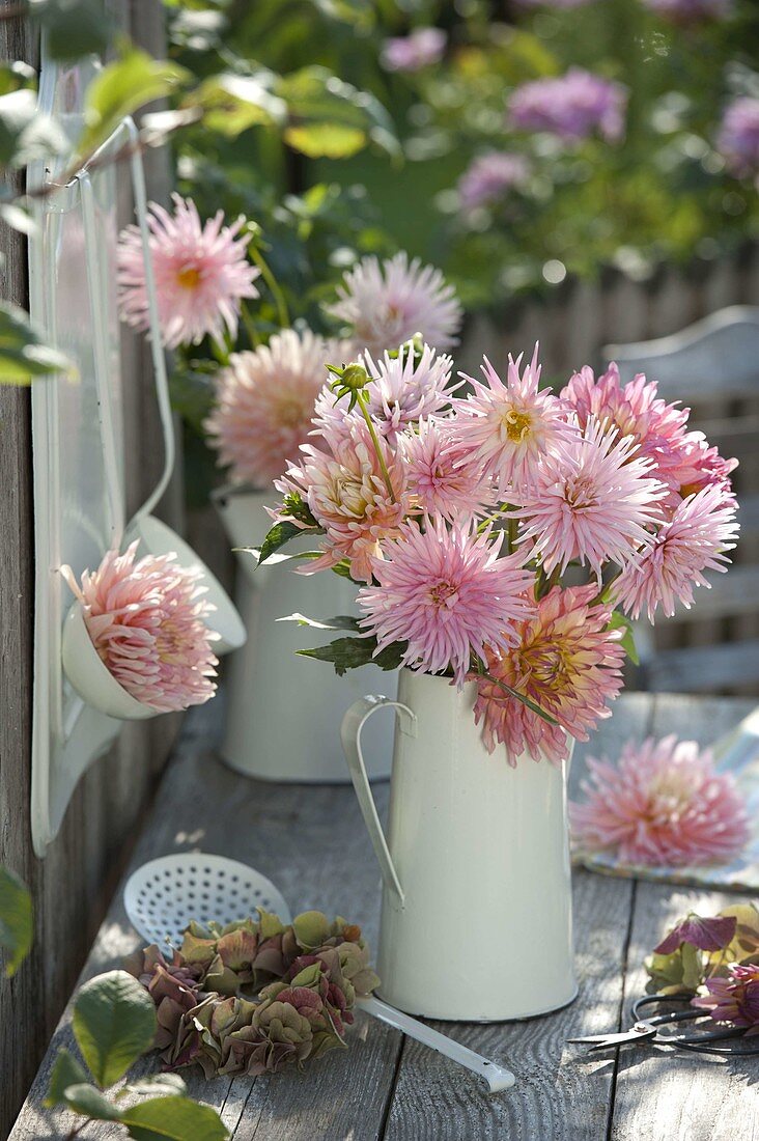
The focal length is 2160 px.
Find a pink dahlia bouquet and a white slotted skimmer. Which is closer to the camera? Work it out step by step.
Pink dahlia bouquet: pixel (502, 529), depth: about 135.1 cm
White slotted skimmer: pixel (237, 900), depth: about 158.3 cm
Depths: 135.1 < 158.3
Closer to the camera: pink dahlia bouquet
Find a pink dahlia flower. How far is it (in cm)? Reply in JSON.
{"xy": [661, 807], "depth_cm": 170.5}
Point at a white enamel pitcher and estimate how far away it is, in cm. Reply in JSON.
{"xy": [465, 864], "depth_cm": 140.1}
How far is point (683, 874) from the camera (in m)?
1.679
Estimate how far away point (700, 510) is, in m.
1.318
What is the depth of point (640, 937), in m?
1.588
